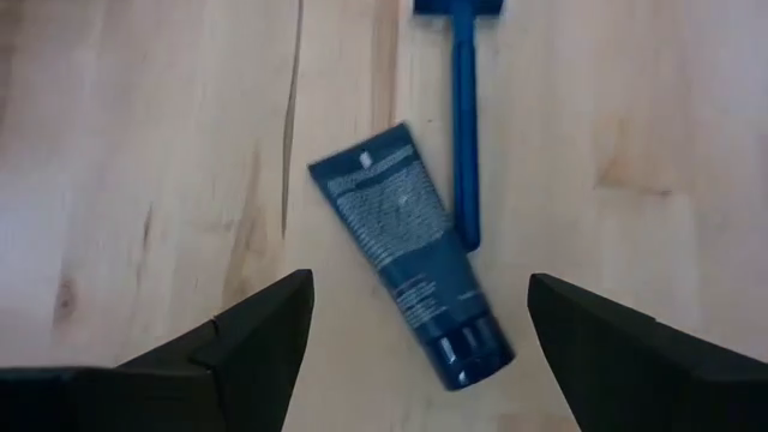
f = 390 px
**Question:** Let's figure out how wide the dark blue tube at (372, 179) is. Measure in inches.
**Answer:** about 1.3 inches

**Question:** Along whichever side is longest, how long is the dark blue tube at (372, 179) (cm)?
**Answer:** about 10.5 centimeters

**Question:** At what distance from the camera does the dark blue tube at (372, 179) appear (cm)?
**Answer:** about 16.5 centimeters

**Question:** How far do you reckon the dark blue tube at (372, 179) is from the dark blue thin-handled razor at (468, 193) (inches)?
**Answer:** about 1.6 inches

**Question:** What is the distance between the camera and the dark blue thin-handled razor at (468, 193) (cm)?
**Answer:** about 16.0 centimeters

